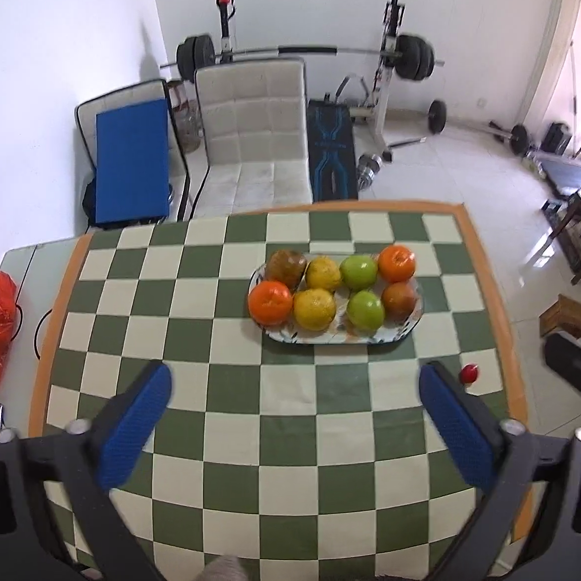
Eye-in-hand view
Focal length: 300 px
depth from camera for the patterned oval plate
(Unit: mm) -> 456mm
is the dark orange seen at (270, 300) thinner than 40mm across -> no
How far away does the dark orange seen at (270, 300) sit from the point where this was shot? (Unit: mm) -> 425mm
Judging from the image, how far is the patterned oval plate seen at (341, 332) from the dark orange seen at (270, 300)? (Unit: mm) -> 122mm
